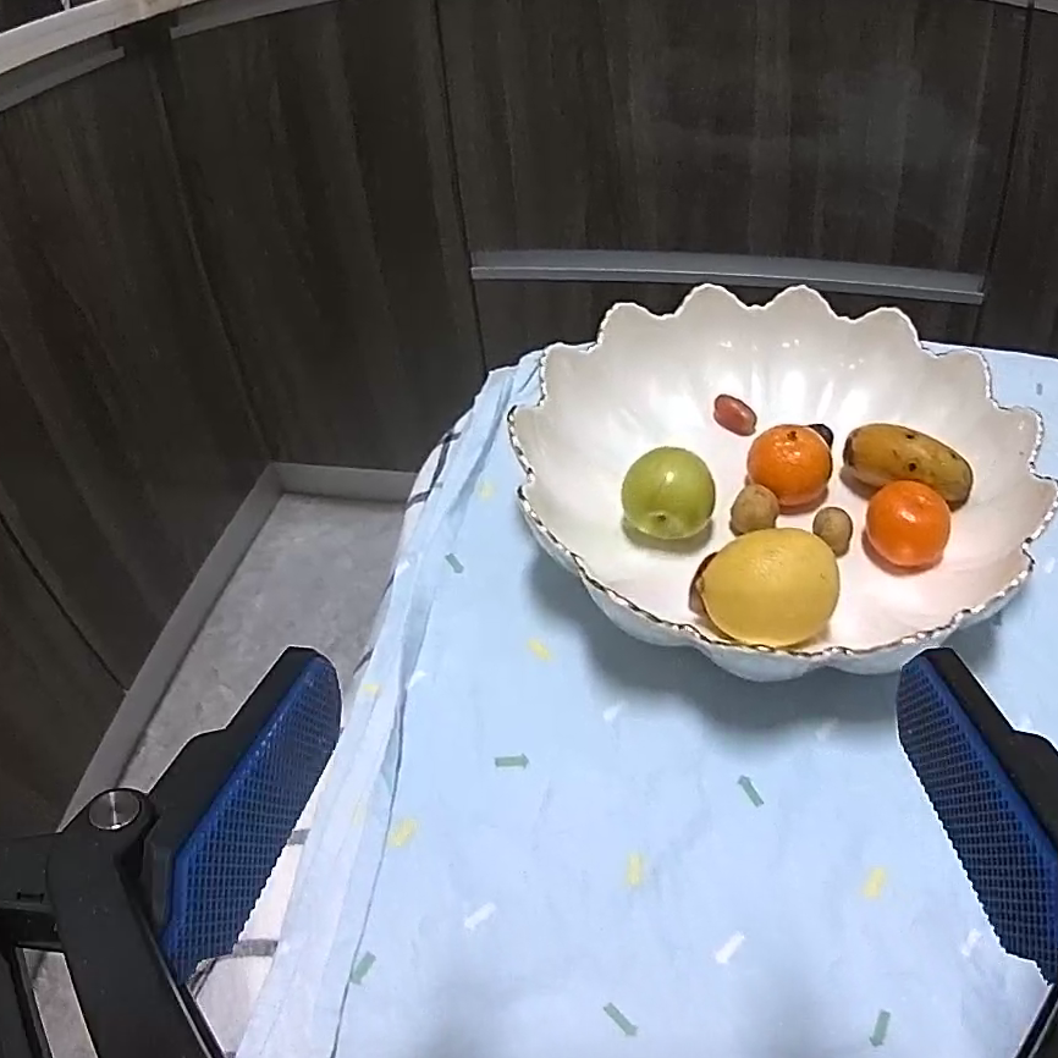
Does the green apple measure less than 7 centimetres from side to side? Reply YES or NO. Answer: YES.
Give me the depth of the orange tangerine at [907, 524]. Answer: Approx. 35.7 centimetres.
